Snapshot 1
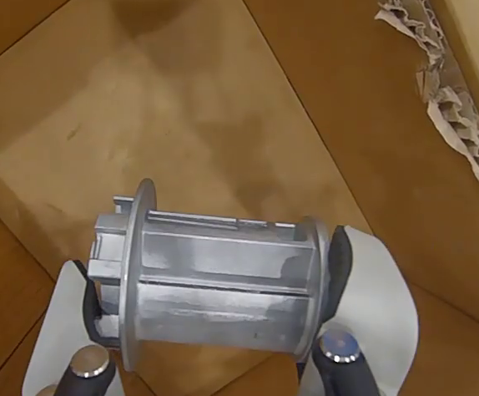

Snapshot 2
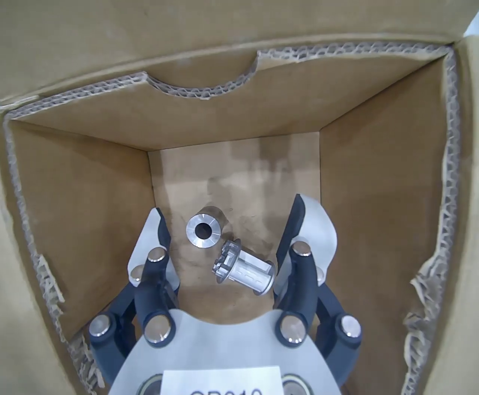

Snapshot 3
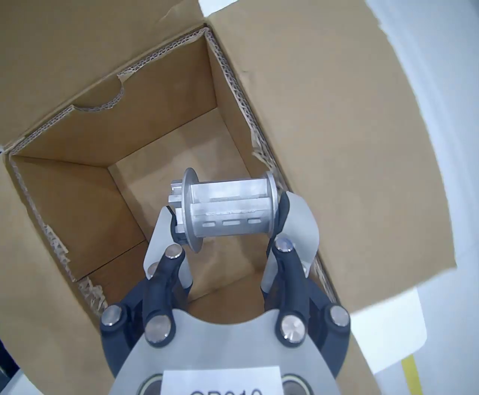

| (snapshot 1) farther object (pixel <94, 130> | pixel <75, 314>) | Pixel <94, 130> |
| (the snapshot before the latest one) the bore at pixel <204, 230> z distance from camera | 20.3 cm |
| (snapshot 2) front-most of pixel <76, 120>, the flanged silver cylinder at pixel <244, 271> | Pixel <76, 120> |
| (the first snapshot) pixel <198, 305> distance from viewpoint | 10.2 cm |
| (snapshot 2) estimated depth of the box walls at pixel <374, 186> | 12.3 cm |
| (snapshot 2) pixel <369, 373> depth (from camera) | 13.2 cm |
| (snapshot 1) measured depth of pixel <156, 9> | 26.1 cm |
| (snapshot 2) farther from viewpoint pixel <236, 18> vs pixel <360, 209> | Pixel <360, 209> |
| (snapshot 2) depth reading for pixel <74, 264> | 12.5 cm |
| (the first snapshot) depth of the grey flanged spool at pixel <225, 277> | 10.3 cm |
